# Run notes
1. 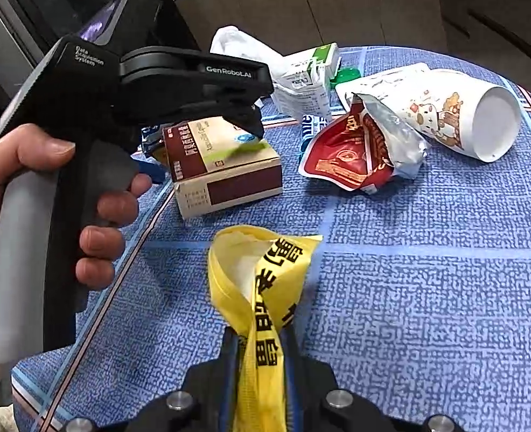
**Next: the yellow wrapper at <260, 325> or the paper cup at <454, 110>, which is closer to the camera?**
The yellow wrapper.

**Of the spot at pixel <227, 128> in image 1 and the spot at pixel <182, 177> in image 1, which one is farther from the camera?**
The spot at pixel <227, 128> in image 1.

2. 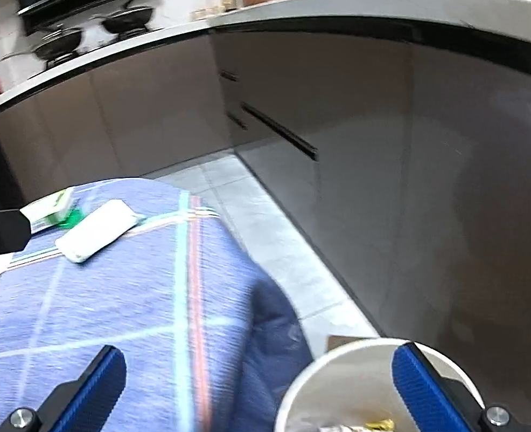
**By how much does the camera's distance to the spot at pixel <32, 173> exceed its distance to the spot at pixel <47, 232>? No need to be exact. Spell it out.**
One hundred ten centimetres.

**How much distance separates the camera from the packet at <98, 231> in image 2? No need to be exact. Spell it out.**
Thirty-five centimetres.

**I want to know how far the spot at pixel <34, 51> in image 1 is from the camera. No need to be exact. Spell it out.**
One hundred fifty-two centimetres.

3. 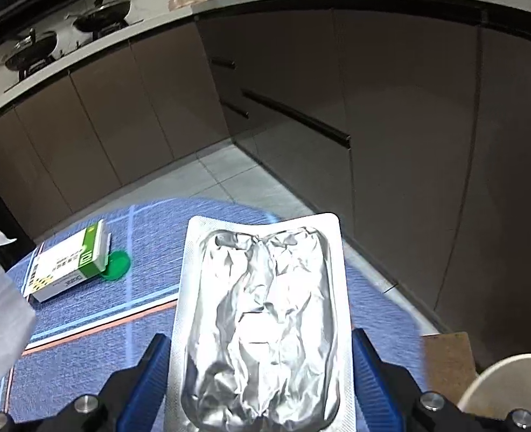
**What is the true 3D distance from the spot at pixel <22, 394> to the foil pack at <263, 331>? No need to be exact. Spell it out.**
Twenty-eight centimetres.

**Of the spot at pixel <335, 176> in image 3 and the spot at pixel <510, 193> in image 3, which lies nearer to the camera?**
The spot at pixel <510, 193> in image 3.

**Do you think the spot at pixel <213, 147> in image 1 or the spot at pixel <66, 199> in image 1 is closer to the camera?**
The spot at pixel <66, 199> in image 1.

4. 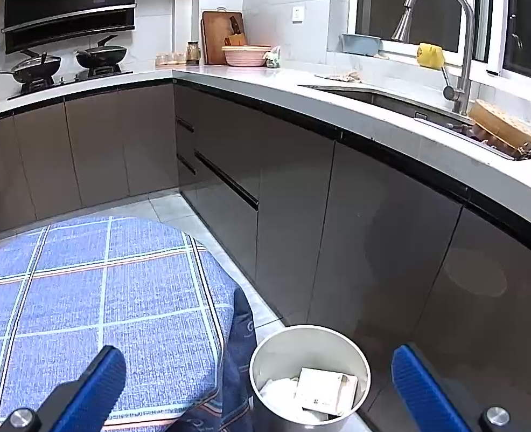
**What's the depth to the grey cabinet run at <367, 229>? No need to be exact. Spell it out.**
Sixty-nine centimetres.

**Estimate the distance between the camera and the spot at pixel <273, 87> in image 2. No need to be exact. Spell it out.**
Ninety-nine centimetres.

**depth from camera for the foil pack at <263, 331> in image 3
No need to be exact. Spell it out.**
Eleven centimetres.

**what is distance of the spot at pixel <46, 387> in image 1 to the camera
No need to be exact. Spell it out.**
Nineteen centimetres.

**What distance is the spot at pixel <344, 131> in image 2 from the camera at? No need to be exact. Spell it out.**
Sixty-eight centimetres.

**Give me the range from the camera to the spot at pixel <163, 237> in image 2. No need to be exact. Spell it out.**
Thirty-three centimetres.

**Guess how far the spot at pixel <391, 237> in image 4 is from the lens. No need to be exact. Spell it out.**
Sixty-three centimetres.

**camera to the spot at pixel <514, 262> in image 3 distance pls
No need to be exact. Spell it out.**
Forty-three centimetres.

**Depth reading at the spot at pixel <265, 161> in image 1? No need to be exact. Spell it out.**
Twenty-two centimetres.

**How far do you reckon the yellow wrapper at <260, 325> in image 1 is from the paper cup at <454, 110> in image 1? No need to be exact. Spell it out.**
Seventeen centimetres.

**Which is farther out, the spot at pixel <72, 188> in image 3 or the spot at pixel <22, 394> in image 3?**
The spot at pixel <72, 188> in image 3.

